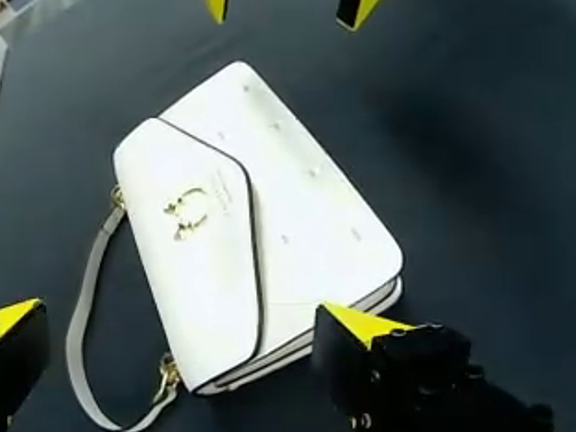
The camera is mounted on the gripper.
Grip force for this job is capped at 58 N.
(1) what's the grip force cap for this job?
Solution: It's capped at 58 N.
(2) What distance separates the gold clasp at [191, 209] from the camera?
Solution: 23.8cm
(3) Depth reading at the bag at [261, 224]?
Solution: 22.5cm
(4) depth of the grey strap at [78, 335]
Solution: 27.1cm
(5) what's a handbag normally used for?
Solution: Carrying small personal items like a phone, wallet and keys.
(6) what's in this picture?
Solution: A white handbag with gold hardware and a strap lies on a dark surface, with black and yellow gripper parts around the edges of the view.
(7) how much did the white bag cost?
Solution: Can't tell its price from a photo.
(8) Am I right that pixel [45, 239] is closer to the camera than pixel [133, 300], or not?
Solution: no
